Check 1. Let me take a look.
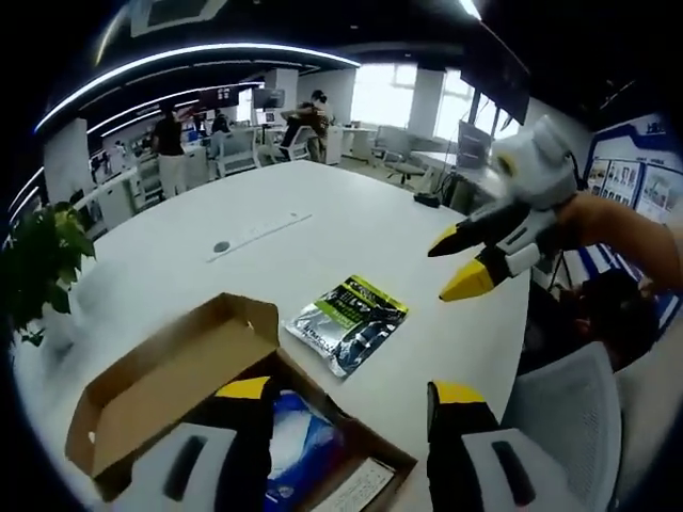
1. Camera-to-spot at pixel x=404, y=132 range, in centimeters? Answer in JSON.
{"answer_cm": 363.7}
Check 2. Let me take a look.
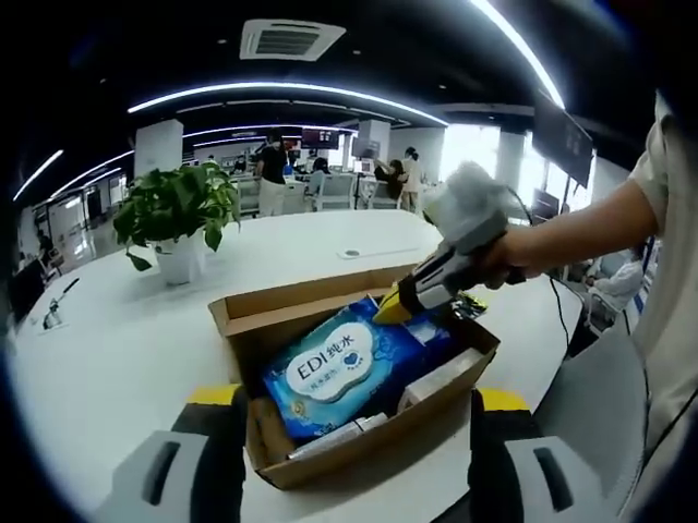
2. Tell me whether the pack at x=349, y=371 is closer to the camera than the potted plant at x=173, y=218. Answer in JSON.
{"answer": true}
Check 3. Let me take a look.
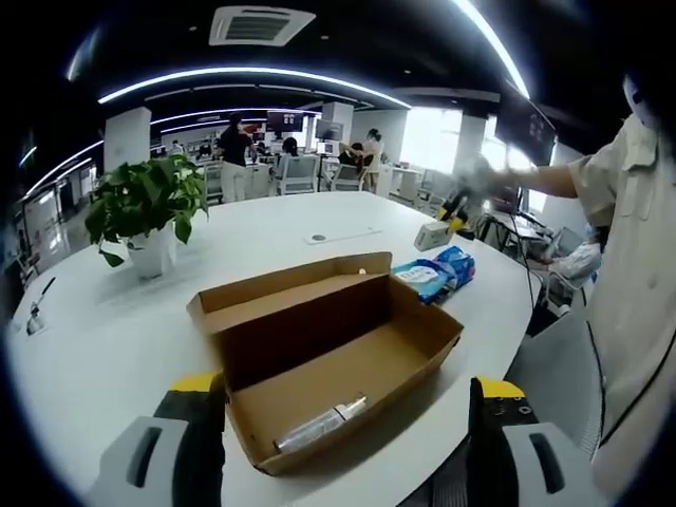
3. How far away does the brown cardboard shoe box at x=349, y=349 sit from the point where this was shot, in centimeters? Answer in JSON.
{"answer_cm": 33.1}
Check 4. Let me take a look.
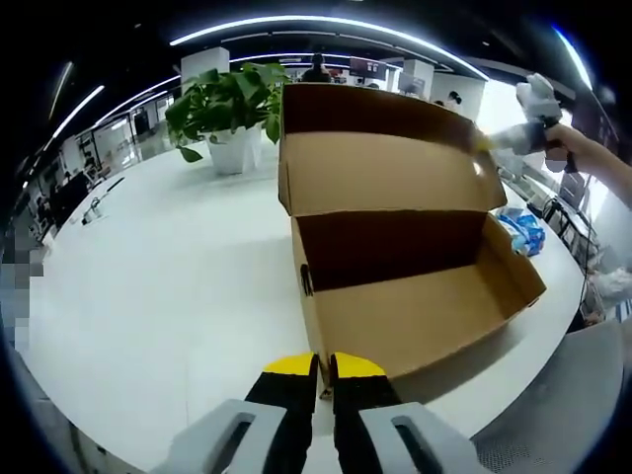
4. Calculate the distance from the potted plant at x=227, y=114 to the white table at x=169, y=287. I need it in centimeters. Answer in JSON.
{"answer_cm": 34.1}
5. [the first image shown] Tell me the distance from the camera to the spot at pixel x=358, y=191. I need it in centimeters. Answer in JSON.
{"answer_cm": 74.6}
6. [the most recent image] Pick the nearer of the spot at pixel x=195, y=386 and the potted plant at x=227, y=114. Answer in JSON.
{"answer": "spot at pixel x=195, y=386"}
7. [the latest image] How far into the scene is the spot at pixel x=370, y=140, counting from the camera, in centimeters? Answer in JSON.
{"answer_cm": 24.3}
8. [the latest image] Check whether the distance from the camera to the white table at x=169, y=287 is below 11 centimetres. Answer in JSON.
{"answer": false}
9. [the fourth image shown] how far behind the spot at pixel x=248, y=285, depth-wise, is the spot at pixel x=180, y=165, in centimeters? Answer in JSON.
{"answer_cm": 31.4}
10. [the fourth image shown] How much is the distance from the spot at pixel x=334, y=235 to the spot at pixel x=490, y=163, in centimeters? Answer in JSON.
{"answer_cm": 29.8}
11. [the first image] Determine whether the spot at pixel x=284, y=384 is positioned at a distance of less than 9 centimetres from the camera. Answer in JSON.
{"answer": false}
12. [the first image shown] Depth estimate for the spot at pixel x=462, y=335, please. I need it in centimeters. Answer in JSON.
{"answer_cm": 32.3}
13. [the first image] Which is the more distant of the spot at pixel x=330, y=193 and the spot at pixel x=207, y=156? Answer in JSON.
{"answer": "spot at pixel x=207, y=156"}
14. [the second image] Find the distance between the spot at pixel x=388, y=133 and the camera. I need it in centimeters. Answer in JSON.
{"answer_cm": 522.9}
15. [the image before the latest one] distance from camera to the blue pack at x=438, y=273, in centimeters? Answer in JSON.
{"answer_cm": 47.7}
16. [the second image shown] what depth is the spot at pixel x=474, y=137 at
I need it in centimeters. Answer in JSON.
{"answer_cm": 385.7}
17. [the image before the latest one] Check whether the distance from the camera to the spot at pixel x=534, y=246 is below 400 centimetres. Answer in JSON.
{"answer": true}
